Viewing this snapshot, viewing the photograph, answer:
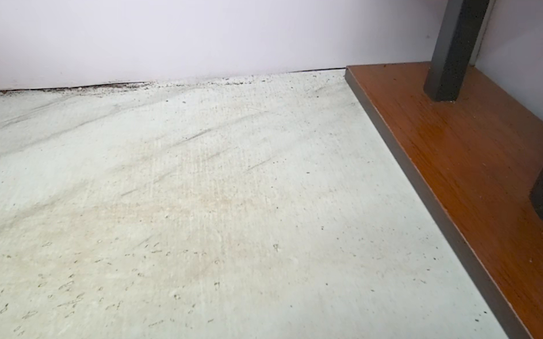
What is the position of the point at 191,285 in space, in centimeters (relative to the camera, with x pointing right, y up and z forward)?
(-5.1, -6.8, 24.6)

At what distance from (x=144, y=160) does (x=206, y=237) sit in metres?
0.106

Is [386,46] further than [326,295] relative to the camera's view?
Yes

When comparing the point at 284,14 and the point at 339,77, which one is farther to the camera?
the point at 339,77

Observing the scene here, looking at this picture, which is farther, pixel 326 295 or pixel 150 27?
pixel 150 27

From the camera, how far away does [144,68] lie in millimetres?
436

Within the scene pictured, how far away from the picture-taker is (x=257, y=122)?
15.33 inches

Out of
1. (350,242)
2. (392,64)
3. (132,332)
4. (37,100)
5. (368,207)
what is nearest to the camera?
(132,332)

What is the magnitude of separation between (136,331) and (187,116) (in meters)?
0.223

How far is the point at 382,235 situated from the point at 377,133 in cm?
12.6

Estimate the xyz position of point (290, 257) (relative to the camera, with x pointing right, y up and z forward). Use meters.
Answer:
(0.012, -0.055, 0.266)

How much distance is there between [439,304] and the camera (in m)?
0.244

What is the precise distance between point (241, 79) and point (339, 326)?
305 mm

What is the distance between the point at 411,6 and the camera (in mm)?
453

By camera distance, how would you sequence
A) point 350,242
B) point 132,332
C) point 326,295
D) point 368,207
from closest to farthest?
point 132,332, point 326,295, point 350,242, point 368,207

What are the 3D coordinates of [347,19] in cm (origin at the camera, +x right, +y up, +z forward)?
(8.7, 16.3, 44.9)

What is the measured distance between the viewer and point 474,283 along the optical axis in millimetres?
256

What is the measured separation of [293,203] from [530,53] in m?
0.290

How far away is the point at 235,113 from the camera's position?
40.1cm

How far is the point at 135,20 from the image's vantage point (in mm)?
404

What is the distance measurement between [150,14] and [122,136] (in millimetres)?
132

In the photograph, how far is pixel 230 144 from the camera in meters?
0.361

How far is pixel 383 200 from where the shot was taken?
1.021 feet
